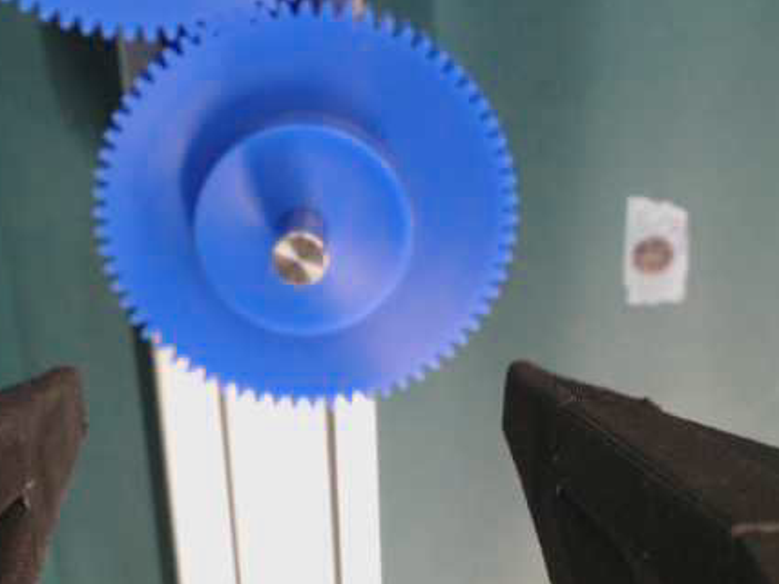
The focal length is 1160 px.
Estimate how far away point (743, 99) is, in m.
0.319
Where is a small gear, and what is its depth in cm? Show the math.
Location: (305, 214)
Edge pixels: (97, 203), (515, 203)
Size in the image = 515 − 97 = 418 px
Actual size ≈ 10.1 cm
Distance = focal length × actual size / size in the image = 1160 × 10.1 / 418 = 28.0 cm
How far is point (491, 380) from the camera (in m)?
0.354
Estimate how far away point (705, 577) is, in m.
0.101
